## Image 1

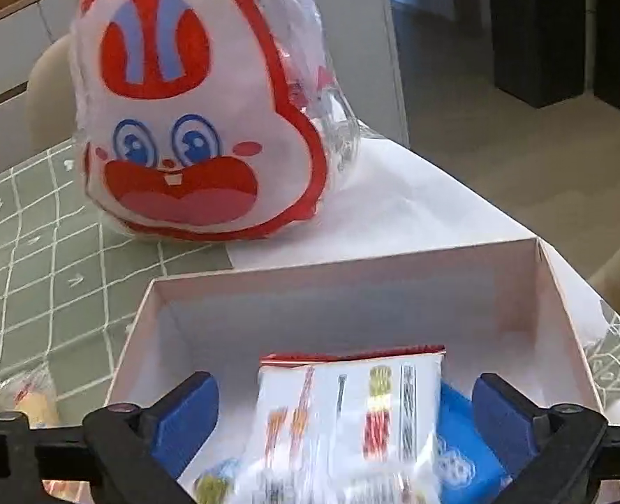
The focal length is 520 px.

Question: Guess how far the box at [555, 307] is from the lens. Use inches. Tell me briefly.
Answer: Approximately 8.1 in.

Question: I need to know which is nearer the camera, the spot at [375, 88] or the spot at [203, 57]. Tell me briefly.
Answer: Should be the spot at [203, 57].

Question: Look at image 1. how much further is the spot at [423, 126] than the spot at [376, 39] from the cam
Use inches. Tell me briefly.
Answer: 28.5 in farther.

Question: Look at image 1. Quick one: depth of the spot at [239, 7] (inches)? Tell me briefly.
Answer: It's roughly 11.3 in from the lens.

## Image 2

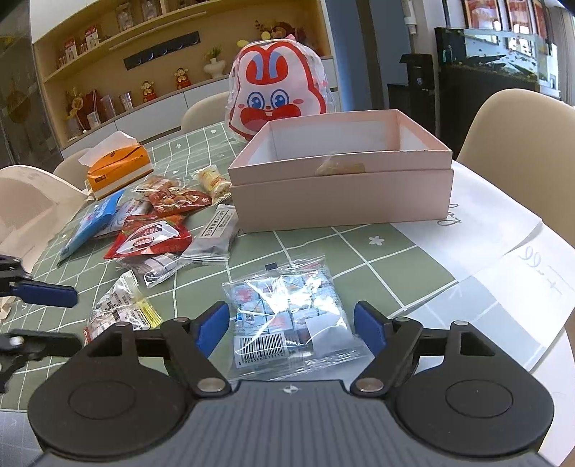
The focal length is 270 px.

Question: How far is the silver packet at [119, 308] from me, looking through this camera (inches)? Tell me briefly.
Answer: Close to 7.1 in.

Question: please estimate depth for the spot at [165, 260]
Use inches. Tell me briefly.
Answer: Roughly 9.0 in from the viewpoint.

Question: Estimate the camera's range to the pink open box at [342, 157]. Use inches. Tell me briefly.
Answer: Maybe 8.1 in.

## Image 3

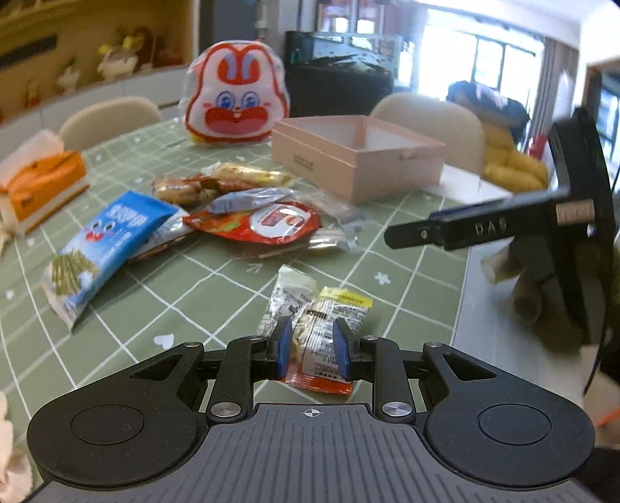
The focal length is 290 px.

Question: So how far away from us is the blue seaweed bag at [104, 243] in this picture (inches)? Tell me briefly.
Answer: I'd say 8.3 in.

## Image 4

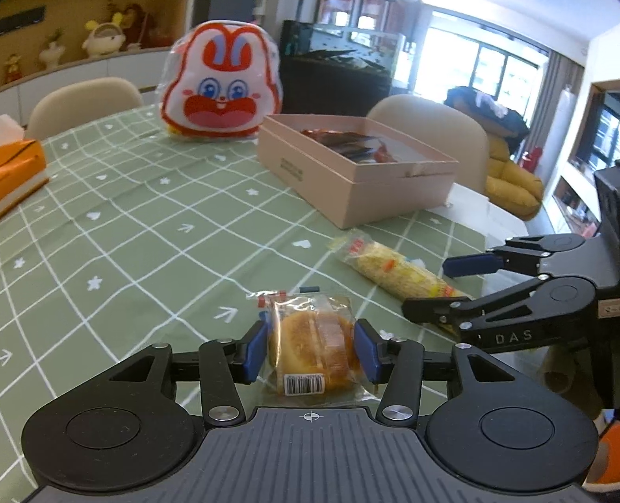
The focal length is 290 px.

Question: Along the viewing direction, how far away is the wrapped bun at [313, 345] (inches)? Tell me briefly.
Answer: Roughly 5.0 in.

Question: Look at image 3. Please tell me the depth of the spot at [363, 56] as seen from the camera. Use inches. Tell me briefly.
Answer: Close to 72.1 in.

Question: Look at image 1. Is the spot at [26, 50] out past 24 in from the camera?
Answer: Yes

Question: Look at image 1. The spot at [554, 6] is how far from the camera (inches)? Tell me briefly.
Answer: Approximately 69.1 in.

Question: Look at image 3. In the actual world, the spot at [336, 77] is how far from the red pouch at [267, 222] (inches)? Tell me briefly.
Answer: I get 84.1 in.

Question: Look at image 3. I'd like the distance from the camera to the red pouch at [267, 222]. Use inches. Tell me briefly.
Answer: I'd say 10.0 in.

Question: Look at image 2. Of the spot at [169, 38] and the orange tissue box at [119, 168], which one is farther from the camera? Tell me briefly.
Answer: Farther: the spot at [169, 38]

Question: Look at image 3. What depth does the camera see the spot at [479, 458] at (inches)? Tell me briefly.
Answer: 1.5 in.

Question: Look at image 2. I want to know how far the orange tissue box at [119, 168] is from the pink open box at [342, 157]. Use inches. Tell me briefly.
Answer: That's roughly 20.3 in.

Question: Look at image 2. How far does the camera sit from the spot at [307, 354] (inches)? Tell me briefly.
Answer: The camera is 5.3 in from the spot at [307, 354].

